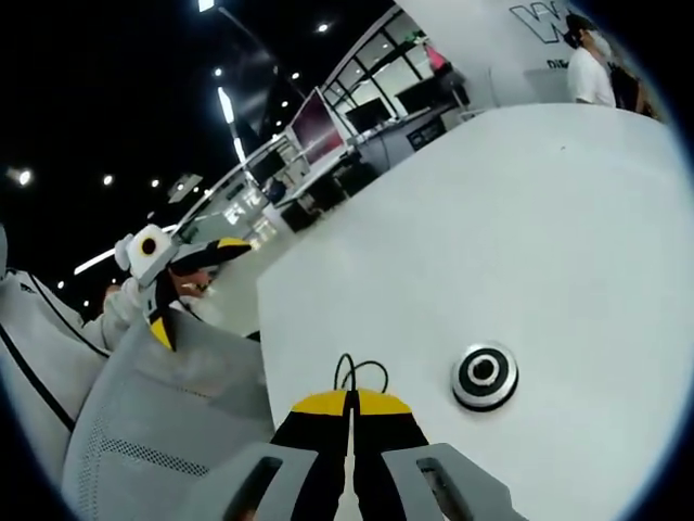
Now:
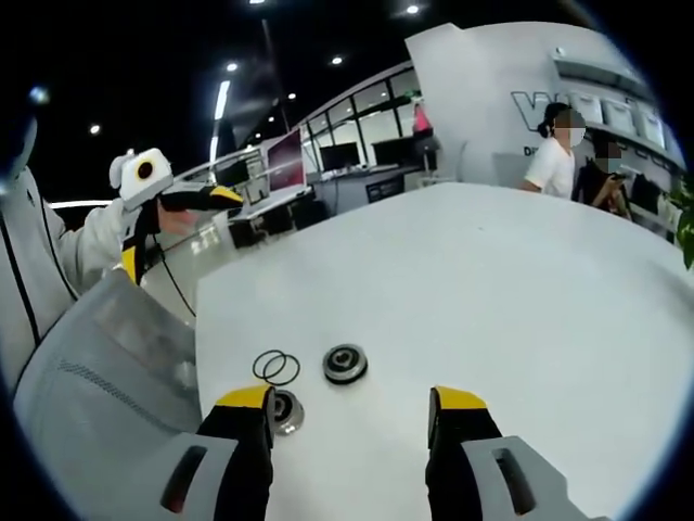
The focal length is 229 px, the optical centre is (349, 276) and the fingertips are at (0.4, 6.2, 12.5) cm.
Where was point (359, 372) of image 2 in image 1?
[511, 392]
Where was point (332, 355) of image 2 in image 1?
[466, 367]
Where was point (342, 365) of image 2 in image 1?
[484, 383]
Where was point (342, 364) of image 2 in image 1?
[484, 381]
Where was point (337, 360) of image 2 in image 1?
[476, 376]
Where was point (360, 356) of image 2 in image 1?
[509, 362]
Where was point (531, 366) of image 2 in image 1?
out of view
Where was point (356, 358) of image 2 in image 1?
[504, 368]
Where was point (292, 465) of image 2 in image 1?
out of view
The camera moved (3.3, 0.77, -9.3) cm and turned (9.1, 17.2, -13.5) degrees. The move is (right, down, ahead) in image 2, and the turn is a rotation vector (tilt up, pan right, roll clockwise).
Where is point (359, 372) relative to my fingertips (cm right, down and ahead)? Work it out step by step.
In image 1: (511, 392)
Lens distortion: too large to triangulate
Depth ≈ 19.3 cm
Right of the camera ≈ 0.8 cm
Down from the camera ≈ 8.6 cm
Offset = (right, down, depth) - fingertips = (0.8, 8.6, 19.3) - (0.4, 6.2, 12.5) = (0.4, 2.4, 6.8) cm
Would the fingertips close on that exact spot? no
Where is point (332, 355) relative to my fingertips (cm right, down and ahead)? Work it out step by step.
In image 1: (466, 367)
Lens distortion: too large to triangulate
Depth ≈ 21.2 cm
Right of the camera ≈ -1.7 cm
Down from the camera ≈ 7.6 cm
Offset = (right, down, depth) - fingertips = (-1.7, 7.6, 21.2) - (0.4, 6.2, 12.5) = (-2.1, 1.4, 8.7) cm
Would the fingertips close on that exact spot? no
